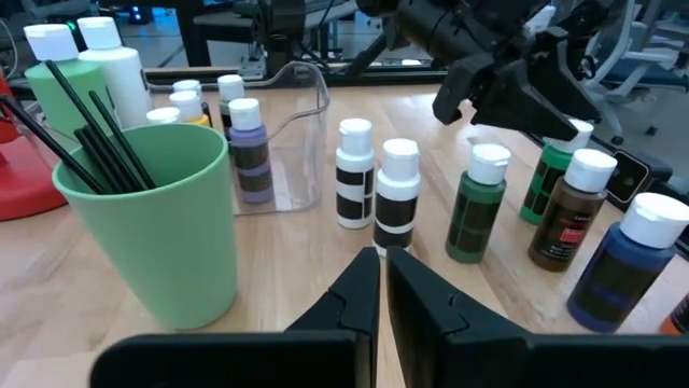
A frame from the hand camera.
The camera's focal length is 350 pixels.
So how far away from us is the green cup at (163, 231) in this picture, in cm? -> Approximately 18.2 cm
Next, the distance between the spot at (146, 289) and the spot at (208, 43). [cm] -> Approximately 102.6 cm
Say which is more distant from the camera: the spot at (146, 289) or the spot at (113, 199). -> The spot at (146, 289)
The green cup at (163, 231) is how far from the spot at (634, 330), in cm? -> Approximately 31.9 cm
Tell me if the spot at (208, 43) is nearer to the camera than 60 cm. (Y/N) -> N
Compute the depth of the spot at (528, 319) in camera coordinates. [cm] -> Approximately 25.3 cm
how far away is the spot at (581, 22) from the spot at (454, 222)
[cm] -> Approximately 64.5 cm
